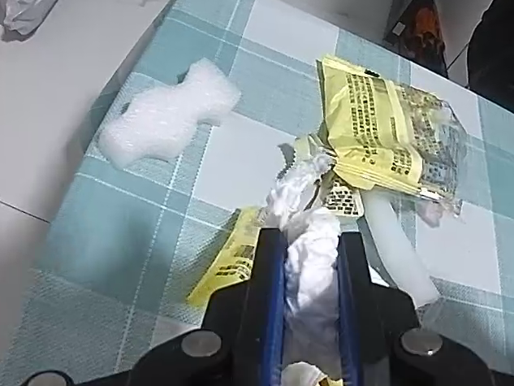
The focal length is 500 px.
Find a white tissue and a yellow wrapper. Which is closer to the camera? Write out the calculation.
White tissue: at (156, 126), depth ≈ 25.2 cm
Yellow wrapper: at (233, 266), depth ≈ 21.6 cm
Compare the depths: 21.6 < 25.2
Closer: yellow wrapper
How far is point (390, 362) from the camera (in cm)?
7.4
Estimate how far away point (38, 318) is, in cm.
18.4
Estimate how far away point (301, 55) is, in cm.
37.0
